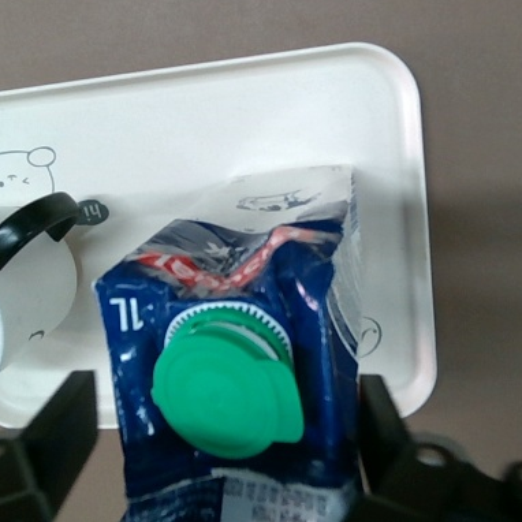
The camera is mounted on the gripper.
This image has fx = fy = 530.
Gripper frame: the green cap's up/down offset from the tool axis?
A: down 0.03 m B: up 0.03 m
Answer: B
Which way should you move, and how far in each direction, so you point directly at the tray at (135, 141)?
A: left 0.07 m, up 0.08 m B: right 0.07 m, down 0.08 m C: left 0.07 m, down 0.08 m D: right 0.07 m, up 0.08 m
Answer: A
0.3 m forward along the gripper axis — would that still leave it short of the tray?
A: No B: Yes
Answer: A
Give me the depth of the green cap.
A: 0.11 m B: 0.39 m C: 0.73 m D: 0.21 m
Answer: A
